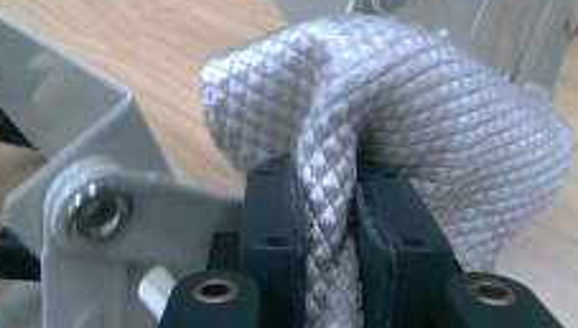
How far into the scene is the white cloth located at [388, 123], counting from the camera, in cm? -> 10.6
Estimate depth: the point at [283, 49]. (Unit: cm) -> 11.5
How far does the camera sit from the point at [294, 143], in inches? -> 4.5
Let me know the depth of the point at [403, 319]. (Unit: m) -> 0.078
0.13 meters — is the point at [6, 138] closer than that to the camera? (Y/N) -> N
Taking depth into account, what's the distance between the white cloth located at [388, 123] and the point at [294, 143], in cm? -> 2.0
